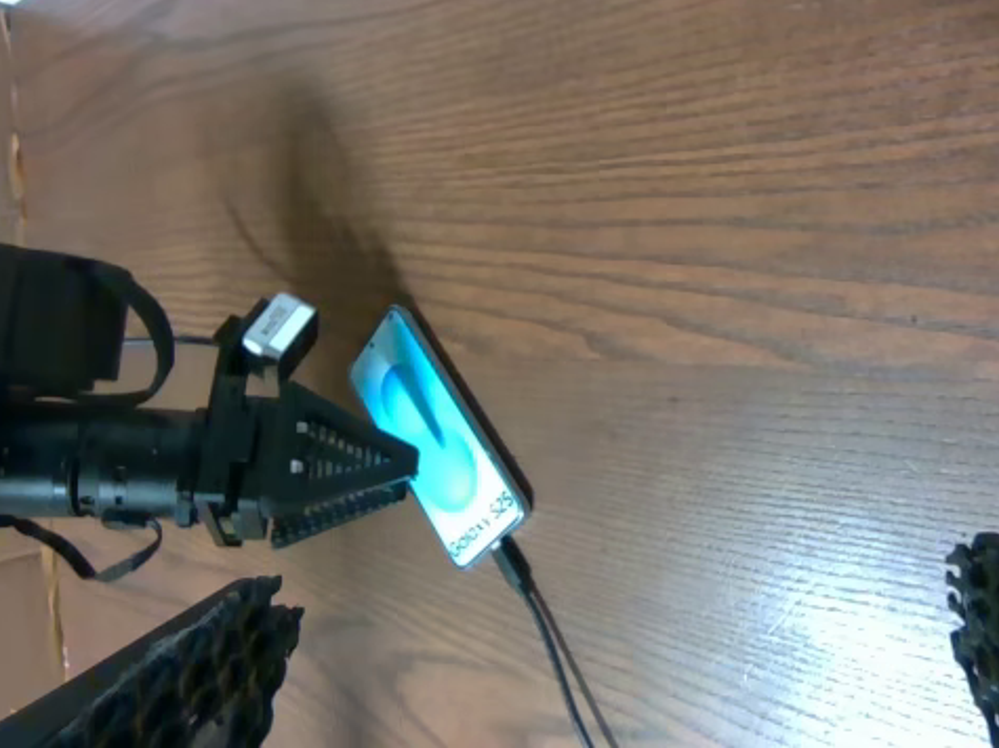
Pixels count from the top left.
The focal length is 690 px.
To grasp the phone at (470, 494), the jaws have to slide left.
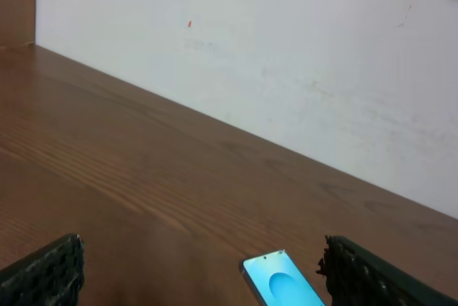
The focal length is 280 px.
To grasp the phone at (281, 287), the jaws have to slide right.
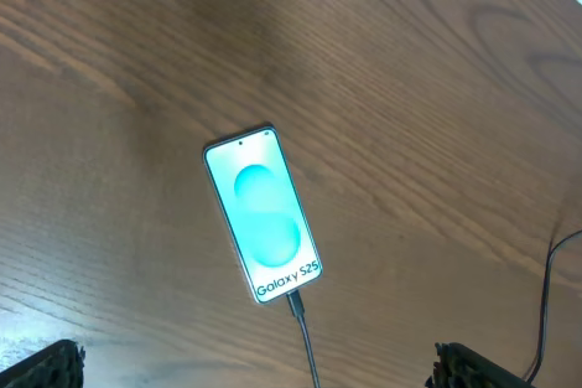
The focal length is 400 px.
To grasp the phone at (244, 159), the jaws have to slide left.
